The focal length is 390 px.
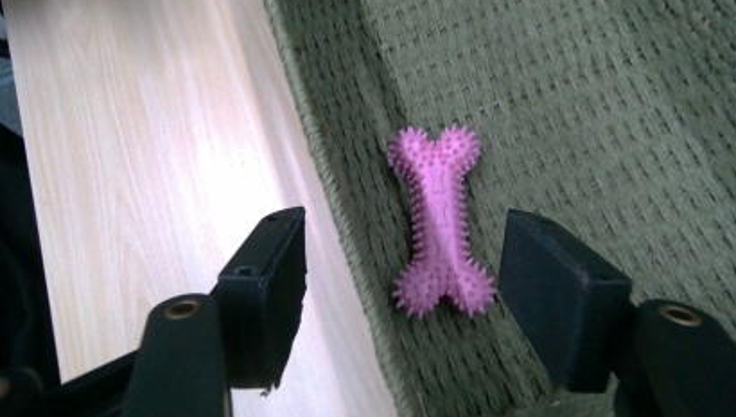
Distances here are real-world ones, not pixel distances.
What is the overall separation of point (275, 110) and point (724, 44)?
314 mm

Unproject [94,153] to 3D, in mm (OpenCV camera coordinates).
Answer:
(-221, -44, 311)

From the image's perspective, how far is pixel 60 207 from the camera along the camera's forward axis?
0.994 ft

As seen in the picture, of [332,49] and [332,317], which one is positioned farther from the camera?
[332,49]

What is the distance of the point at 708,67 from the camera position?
0.260 metres

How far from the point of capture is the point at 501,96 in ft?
0.899

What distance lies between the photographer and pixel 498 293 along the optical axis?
0.795 ft

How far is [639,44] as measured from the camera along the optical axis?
0.884 feet

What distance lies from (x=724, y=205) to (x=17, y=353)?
0.536m

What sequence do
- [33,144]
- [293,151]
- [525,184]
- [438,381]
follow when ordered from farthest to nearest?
[33,144] > [293,151] > [525,184] > [438,381]

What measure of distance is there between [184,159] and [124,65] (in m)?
0.109

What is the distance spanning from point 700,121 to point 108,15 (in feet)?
1.550

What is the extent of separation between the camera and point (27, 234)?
0.377 meters

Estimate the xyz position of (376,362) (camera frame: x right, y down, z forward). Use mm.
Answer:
(5, 98, 249)

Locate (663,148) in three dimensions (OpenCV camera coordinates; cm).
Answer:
(19.2, -3.9, 25.2)

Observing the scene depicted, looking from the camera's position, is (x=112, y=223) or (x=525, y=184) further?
(x=112, y=223)

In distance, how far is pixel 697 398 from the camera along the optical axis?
0.163 feet

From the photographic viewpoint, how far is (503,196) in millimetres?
257

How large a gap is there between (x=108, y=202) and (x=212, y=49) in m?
0.148

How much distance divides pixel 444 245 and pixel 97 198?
0.876 ft

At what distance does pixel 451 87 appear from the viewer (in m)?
0.280

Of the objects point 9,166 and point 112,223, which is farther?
point 9,166

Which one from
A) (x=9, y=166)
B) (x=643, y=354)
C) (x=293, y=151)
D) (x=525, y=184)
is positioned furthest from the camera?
(x=9, y=166)
